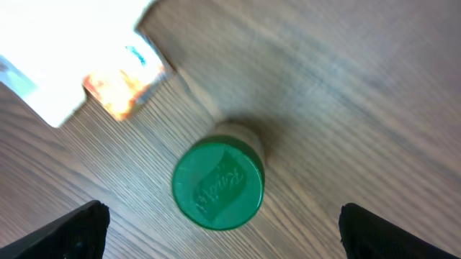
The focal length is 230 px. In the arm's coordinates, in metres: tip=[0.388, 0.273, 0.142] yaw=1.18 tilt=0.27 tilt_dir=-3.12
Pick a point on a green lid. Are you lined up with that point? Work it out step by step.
Green lid: pixel (218, 176)
Going straight down, the gripper lands at: (239, 163)
Offset right in the image ≈ -0.014 m
Offset up in the image ≈ -0.010 m
Image right, in the arm's axes = (cos(yaw), sin(yaw)) = (cos(1.18), sin(1.18)) = (0.381, 0.925)
Image up, in the arm's axes = (-sin(yaw), cos(yaw)) = (-0.925, 0.381)
Move = offset right × image right + offset up × image up = -0.014 × (0.381, 0.925) + (-0.010) × (-0.925, 0.381) = (0.004, -0.017) m
Goal = tip + move = (0.388, 0.273) + (0.004, -0.017) = (0.392, 0.256) m
Length of the move = √(0.004² + (-0.017)²) = 0.017 m
Lined up (within 0.02 m)? 0.017 < 0.02, so yes
